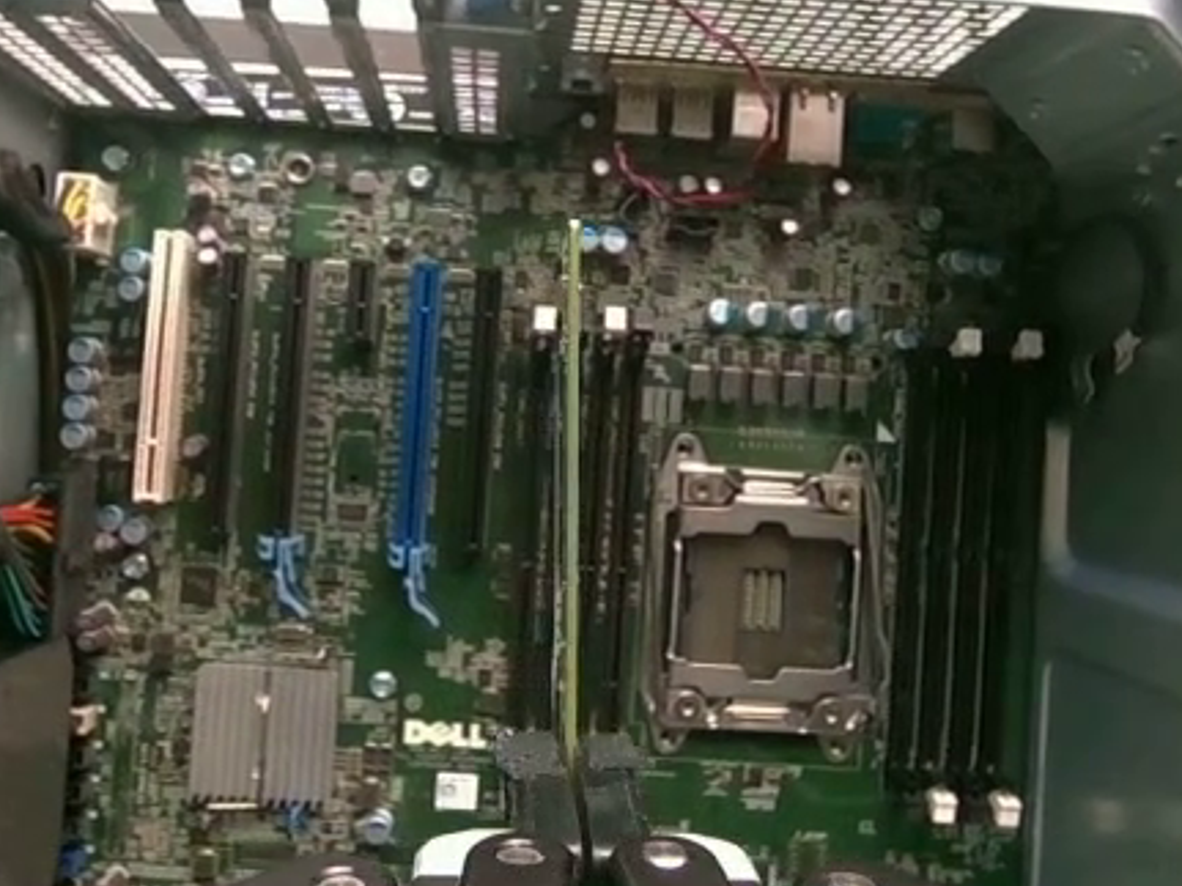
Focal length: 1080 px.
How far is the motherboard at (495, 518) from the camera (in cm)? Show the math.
True span ~ 30.6 cm
Edges: (96, 530), (1034, 503)
Span in the image = sqrt((1034 - 96)**2 + (530 - 503)**2) = 938 px
Depth = focal length * true span / span in the image = 1080 * 30.6 / 938 = 35.2 cm
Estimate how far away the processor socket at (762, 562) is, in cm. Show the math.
True span ~ 8.5 cm
Edges: (754, 732), (767, 469)
Span in the image = sqrt((767 - 754)**2 + (732 - 469)**2) = 263 px
Depth = focal length * true span / span in the image = 1080 * 8.5 / 263 = 34.9 cm
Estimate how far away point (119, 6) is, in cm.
25.6
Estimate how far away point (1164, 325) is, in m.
0.302
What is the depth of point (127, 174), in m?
0.357
